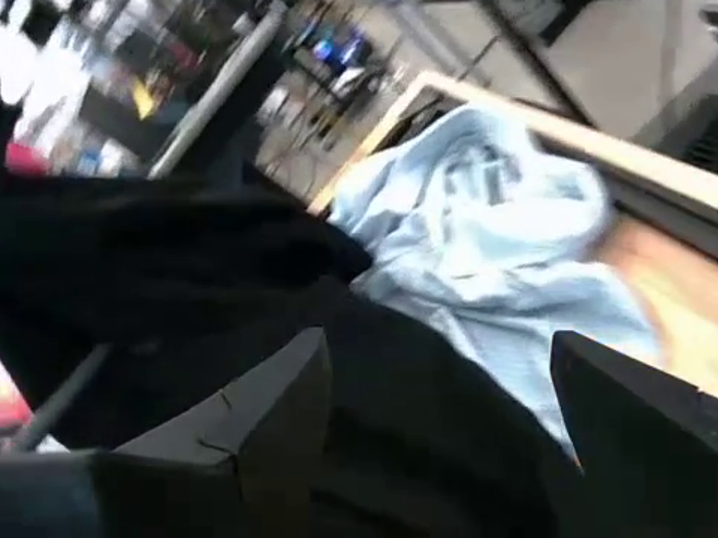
Q: Pixel (693, 60) or pixel (494, 371): which one is farther away from the camera?
A: Pixel (693, 60)
Q: Please verify whether the lens is less than 580 millimetres from pixel (38, 229). Write 1 for yes and 0 for no.
A: 1
Q: Distance of pixel (21, 201) from the lens, in mm?
A: About 248 millimetres
Q: Pixel (706, 278) is how far from the camera, in mm?
A: About 230 millimetres
Q: What distance is there between pixel (693, 60) and pixel (38, 229), in mm?
A: About 1692 millimetres
Q: What is the distance between the camera and pixel (74, 357), in mm?
A: About 241 millimetres
Q: Along the viewing direction, how far away is pixel (667, 250), in mm?
A: About 255 millimetres
